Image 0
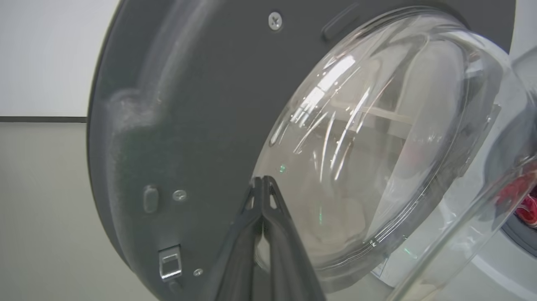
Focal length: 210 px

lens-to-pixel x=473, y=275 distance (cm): 37.0
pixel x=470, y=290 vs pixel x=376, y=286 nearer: pixel x=470, y=290
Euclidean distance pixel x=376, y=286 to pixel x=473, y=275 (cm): 23.2
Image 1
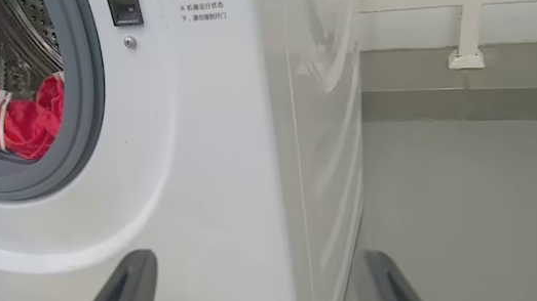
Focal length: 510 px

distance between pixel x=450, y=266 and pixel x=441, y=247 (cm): 4.2
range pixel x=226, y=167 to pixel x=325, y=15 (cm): 17.4
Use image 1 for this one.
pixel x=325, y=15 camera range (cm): 44.2
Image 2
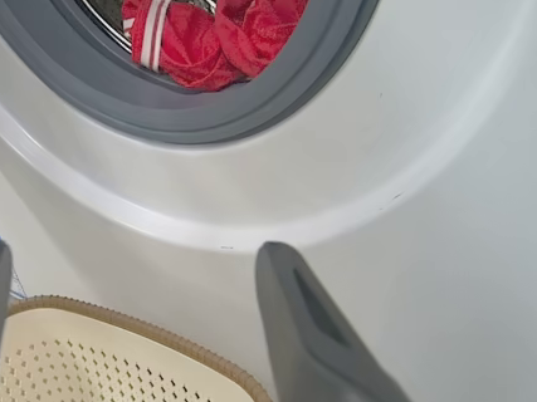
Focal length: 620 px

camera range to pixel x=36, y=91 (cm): 46.7
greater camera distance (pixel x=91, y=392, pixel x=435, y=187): pixel x=91, y=392
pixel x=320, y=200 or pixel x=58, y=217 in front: pixel x=320, y=200
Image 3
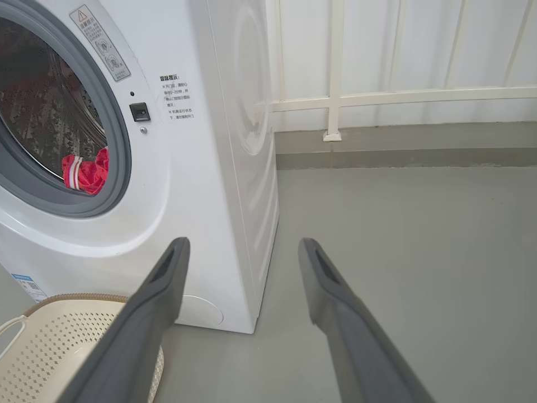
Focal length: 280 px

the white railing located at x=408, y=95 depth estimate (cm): 97.8
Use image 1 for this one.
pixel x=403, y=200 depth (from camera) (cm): 82.7
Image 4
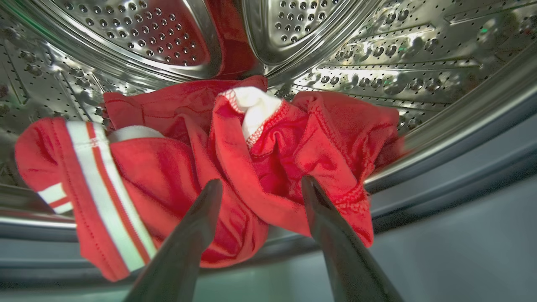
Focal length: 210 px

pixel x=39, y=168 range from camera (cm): 10.3
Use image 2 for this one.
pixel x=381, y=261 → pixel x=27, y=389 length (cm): 36.8
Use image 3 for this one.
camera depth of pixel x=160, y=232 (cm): 39.9
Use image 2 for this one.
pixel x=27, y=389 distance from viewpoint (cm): 56.0
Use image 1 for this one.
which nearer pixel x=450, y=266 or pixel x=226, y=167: pixel x=226, y=167
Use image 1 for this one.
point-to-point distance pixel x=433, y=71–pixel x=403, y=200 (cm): 33.5
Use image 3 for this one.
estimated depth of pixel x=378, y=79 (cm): 97.4
